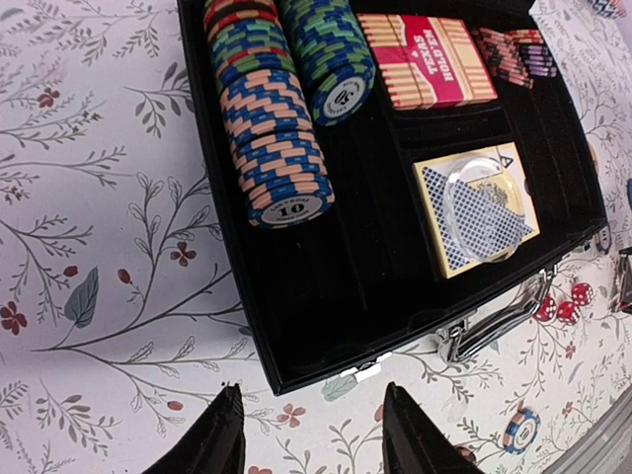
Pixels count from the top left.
Distance, point (601,315) to point (30,311)?
[1] 467 mm
[2] 680 mm
=> 1
Can you tell how far point (30,311) is from the camera?
[1] 75 mm
[2] 132 mm
=> 2
Does point (227,291) lie beyond 300 mm of the camera?
[1] No
[2] Yes
=> 1
Who's closer to the camera, point (601,315) or point (172,399)?
[1] point (172,399)
[2] point (601,315)
=> 1
How far does the camera sit from point (573,87)?
[1] 275 mm
[2] 475 mm
[3] 160 mm
[4] 820 mm
=> 1
Please estimate how far point (564,71) lies from point (227,291).
[1] 401 mm
[2] 814 mm
=> 1
Estimate the distance between the camera and point (564,71).
[1] 274 mm
[2] 129 mm
[3] 29 mm
[4] 61 mm
=> 1
For the log: distance between point (48,222) and point (172,399)?
[1] 70 mm
[2] 114 mm
=> 2
